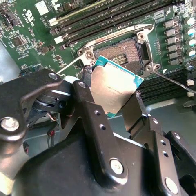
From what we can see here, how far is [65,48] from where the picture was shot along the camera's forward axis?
216mm

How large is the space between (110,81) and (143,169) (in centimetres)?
8.5

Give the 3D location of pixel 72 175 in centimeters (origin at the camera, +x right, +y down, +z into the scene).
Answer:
(-0.9, 2.8, 5.9)

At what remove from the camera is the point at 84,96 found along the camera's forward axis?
10.0cm

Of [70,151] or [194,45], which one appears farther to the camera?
[194,45]

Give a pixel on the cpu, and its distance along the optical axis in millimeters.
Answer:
(117, 84), 146 millimeters

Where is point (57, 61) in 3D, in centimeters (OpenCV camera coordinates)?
(-5.8, -5.2, 23.0)

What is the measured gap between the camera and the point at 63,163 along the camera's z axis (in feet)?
0.20

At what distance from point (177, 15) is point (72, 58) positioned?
0.14 m

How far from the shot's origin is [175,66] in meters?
0.23

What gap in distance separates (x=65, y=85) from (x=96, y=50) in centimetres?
11.7

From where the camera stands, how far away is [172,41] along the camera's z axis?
0.20 meters

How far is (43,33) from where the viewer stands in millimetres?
208

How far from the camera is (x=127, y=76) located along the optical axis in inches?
5.67

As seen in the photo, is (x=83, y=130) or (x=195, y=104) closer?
(x=83, y=130)

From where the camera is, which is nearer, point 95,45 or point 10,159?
point 10,159

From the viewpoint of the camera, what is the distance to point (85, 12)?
18.8 centimetres

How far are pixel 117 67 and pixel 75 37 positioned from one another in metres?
0.10
